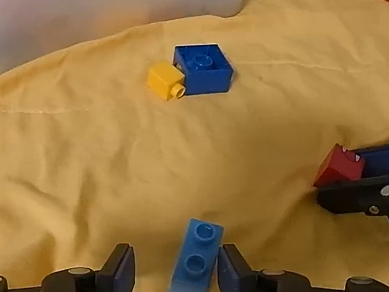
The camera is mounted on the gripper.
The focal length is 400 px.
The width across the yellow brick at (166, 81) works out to 1.0 inches.
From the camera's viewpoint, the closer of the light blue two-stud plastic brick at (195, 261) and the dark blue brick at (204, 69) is the light blue two-stud plastic brick.
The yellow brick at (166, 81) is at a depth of 9.3 inches.
